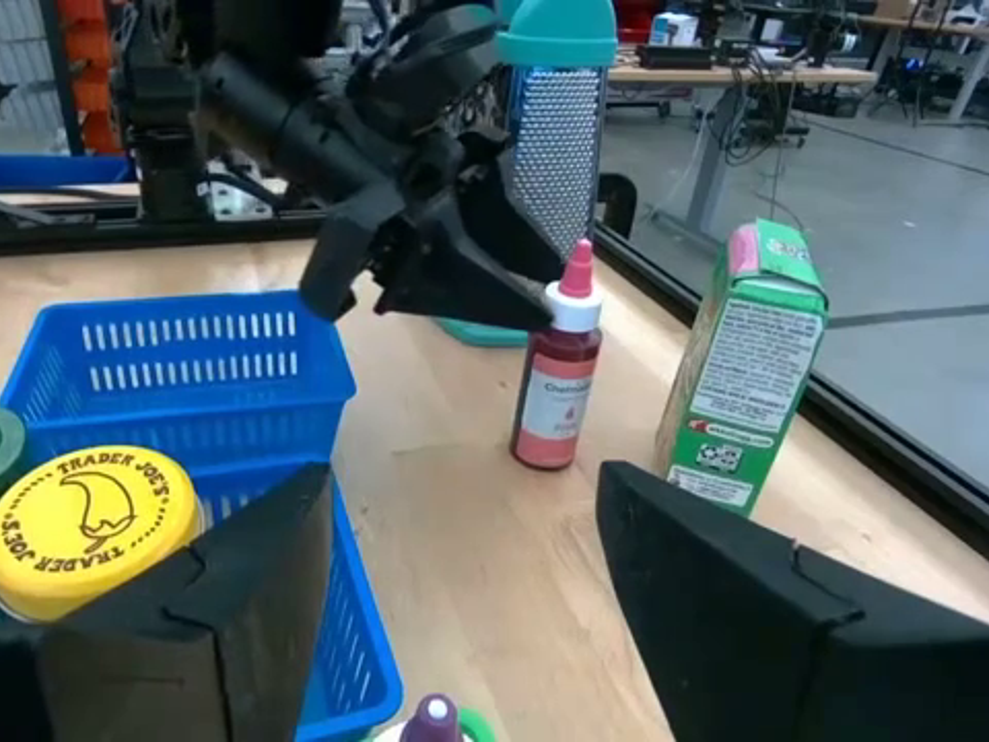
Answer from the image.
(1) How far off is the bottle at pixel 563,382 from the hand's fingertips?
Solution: Approx. 0.220 m
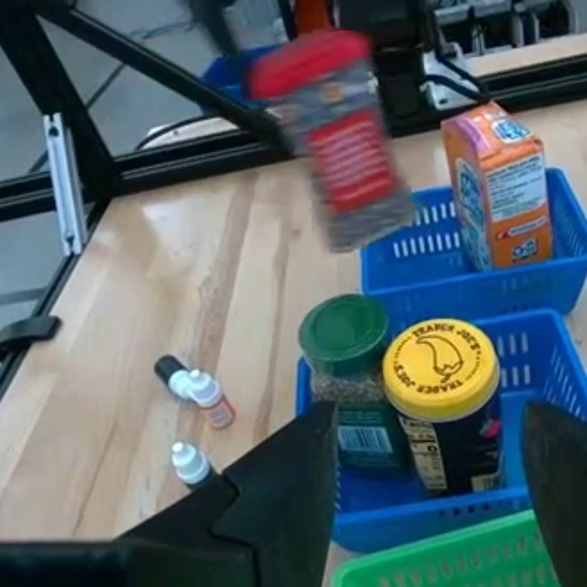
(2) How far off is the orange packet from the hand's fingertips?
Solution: Approx. 0.260 m
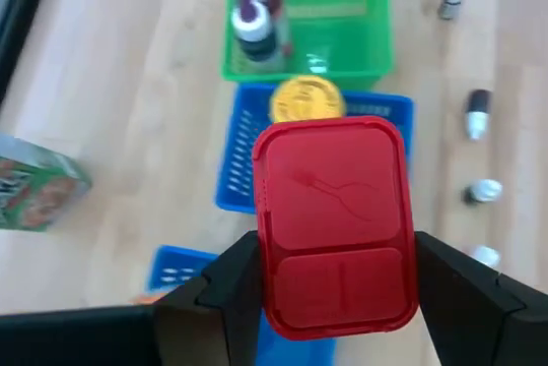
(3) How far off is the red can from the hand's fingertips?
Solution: Approx. 0.017 m
